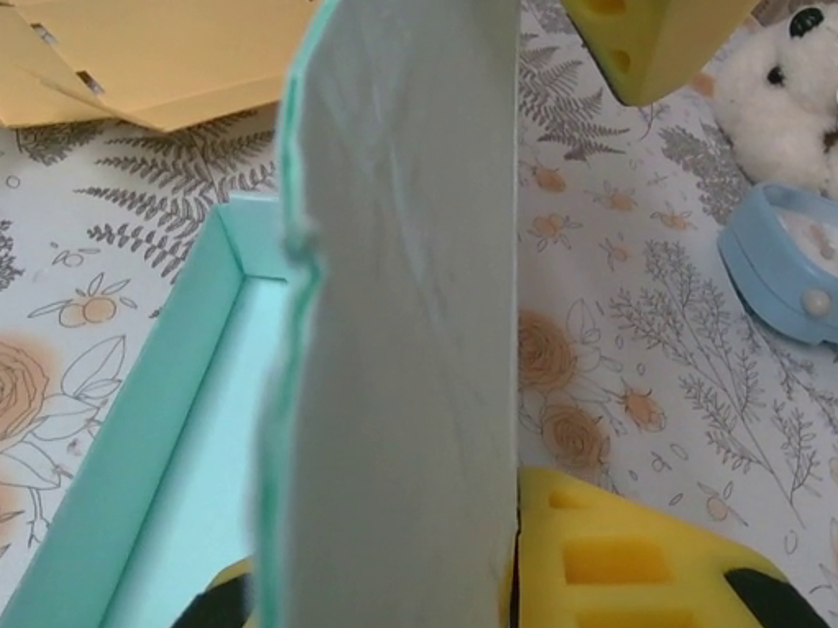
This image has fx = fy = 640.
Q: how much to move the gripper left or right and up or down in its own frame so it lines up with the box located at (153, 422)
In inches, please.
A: 3.8 inches to the left, then 2.0 inches down
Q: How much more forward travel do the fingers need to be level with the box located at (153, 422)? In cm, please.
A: 7.9 centimeters
